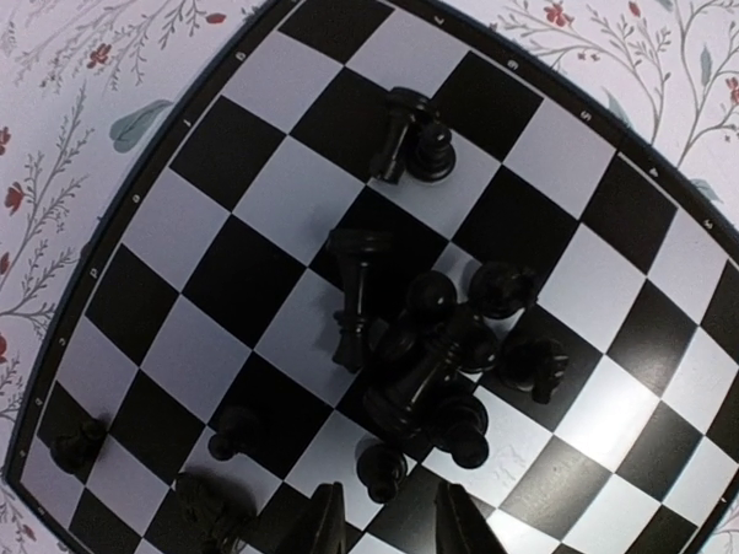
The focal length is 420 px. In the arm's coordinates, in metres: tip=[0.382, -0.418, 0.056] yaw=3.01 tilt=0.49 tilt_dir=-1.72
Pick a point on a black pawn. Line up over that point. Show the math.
Black pawn: pixel (381, 463)
Going straight down, the gripper lands at: (390, 463)
Offset right in the picture ≈ -0.002 m
Offset up in the picture ≈ 0.000 m
Picture right, in the arm's axes = (cos(yaw), sin(yaw)) = (cos(3.01), sin(3.01)) = (-0.991, 0.131)
Picture up, in the arm's axes = (-sin(yaw), cos(yaw)) = (-0.131, -0.991)
Move = offset right × picture right + offset up × picture up = -0.002 × (-0.991, 0.131) + 0.000 × (-0.131, -0.991) = (0.002, 0.000) m
Goal = tip + move = (0.382, -0.418) + (0.002, 0.000) = (0.384, -0.418) m
Distance to move = √(0.002² + 0.000²) = 0.002 m
Already lined up (within 0.02 m)? 0.002 < 0.02, so yes
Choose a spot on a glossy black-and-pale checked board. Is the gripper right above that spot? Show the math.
Glossy black-and-pale checked board: pixel (205, 294)
Going straight down, the gripper lands at: (390, 463)
Offset right in the picture ≈ -0.059 m
Offset up in the picture ≈ 0.052 m
Picture right, in the arm's axes = (cos(yaw), sin(yaw)) = (cos(3.01), sin(3.01)) = (-0.991, 0.131)
Picture up, in the arm's axes = (-sin(yaw), cos(yaw)) = (-0.131, -0.991)
Move = offset right × picture right + offset up × picture up = -0.059 × (-0.991, 0.131) + 0.052 × (-0.131, -0.991) = (0.052, -0.059) m
Goal = tip + move = (0.382, -0.418) + (0.052, -0.059) = (0.434, -0.477) m
Distance to move = √(0.052² + (-0.059)²) = 0.079 m
Lined up (within 0.02 m)? 0.079 ≥ 0.02, so no
